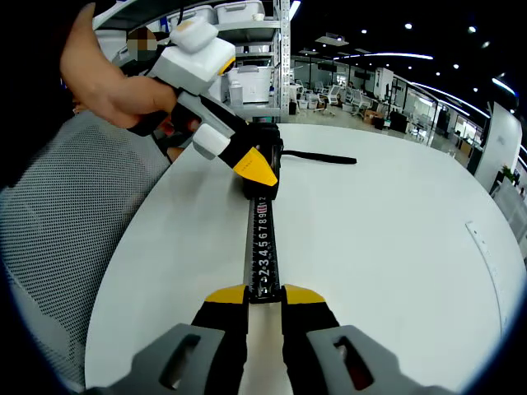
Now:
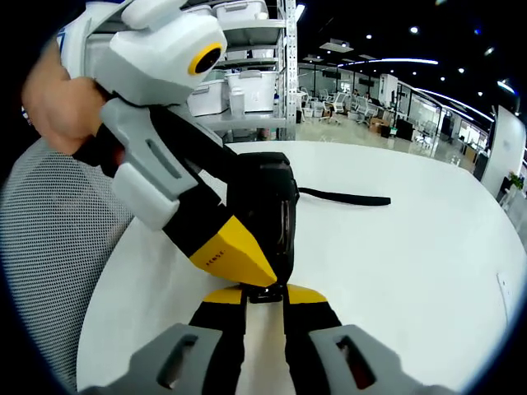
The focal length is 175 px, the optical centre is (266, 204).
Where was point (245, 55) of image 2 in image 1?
[242, 50]
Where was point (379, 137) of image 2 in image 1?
[372, 129]
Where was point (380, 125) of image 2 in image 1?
[374, 117]
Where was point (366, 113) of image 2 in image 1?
[361, 106]
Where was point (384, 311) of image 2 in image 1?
[341, 214]
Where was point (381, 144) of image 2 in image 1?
[374, 135]
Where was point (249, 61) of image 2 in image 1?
[245, 55]
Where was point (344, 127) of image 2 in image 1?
[338, 119]
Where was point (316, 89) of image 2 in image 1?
[311, 81]
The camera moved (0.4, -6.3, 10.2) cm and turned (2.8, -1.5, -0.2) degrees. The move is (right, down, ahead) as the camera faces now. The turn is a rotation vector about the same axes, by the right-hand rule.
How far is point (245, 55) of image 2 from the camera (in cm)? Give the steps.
Match in image 1: (242, 50)
Lens distortion: too large to triangulate
Depth by eye ≈ 144.8 cm
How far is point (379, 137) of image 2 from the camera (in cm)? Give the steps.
Match in image 1: (372, 129)
Lens distortion: too large to triangulate
Depth by eye ≈ 320.3 cm
